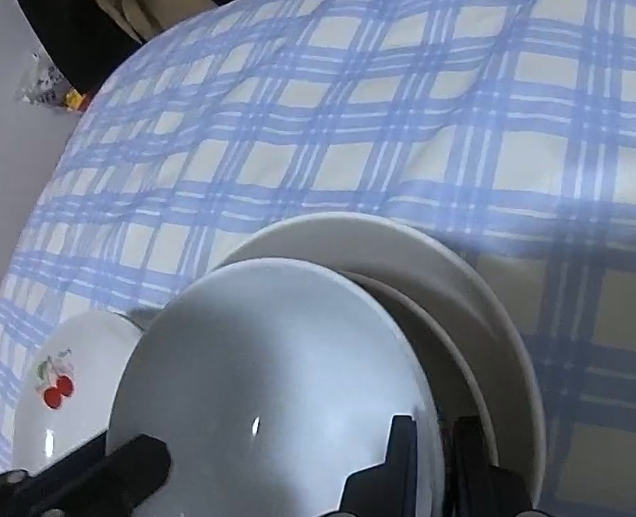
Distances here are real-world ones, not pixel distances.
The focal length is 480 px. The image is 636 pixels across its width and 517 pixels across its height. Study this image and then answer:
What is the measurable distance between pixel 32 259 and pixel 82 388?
9.27 inches

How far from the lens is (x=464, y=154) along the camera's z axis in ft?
0.65

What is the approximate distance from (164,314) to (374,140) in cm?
14.3

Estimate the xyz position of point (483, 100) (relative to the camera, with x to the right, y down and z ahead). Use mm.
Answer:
(74, -75, 207)

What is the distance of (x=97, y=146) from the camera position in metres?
0.45

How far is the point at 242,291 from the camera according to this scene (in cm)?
14.1

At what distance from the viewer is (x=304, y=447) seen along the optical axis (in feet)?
0.51

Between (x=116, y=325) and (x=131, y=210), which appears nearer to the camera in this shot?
(x=116, y=325)

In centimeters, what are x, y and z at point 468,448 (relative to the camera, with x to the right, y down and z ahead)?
(3.2, 4.1, 9.4)

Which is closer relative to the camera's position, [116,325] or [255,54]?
[116,325]

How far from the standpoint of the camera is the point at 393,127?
0.24 metres

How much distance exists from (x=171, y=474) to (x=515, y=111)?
0.20 metres

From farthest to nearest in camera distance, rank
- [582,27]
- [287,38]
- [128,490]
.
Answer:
[287,38], [582,27], [128,490]

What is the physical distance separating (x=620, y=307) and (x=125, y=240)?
30.4cm

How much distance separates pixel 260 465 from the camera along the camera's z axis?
157mm

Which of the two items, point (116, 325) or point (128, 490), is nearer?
point (128, 490)

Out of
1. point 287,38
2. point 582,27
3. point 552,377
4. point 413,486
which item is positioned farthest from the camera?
point 287,38

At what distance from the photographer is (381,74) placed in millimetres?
264

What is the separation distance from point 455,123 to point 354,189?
58mm

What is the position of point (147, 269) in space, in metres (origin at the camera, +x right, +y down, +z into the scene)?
(-0.108, 0.005, 0.290)

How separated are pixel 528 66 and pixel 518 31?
0.102 ft

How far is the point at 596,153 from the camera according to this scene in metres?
0.17

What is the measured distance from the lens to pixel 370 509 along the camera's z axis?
0.264 ft
